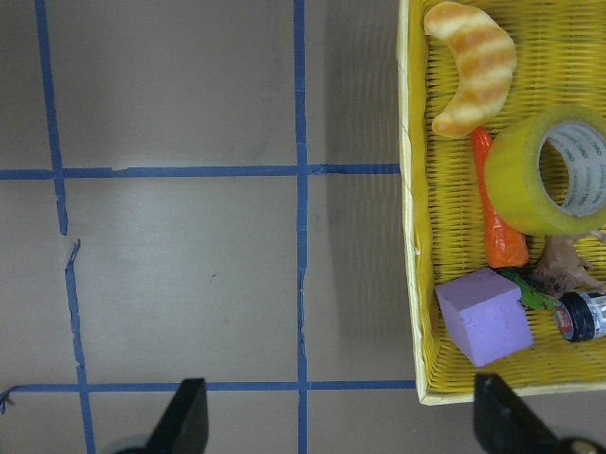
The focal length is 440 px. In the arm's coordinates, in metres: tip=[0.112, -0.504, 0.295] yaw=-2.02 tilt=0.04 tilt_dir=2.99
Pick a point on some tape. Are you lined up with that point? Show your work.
Tape: at (573, 128)
Spot straight below the gripper: (316, 246)
Offset right in the picture ~ 0.222 m
Offset up in the picture ~ 0.107 m
Picture right, in the arm's axes = (cos(yaw), sin(yaw)) = (cos(-2.02), sin(-2.02)) = (-0.434, -0.901)
Picture up, in the arm's axes = (-sin(yaw), cos(yaw)) = (0.901, -0.434)
Move = offset right * picture right + offset up * picture up = 0.222 * (-0.434, -0.901) + 0.107 * (0.901, -0.434) = (0.000, -0.246) m
New position = tip + move = (0.112, -0.504) + (0.000, -0.246) = (0.112, -0.750) m
Length of the move = sqrt(0.000**2 + (-0.246)**2) = 0.246 m
Lined up (within 0.02 m)? 0.246 >= 0.02, so no
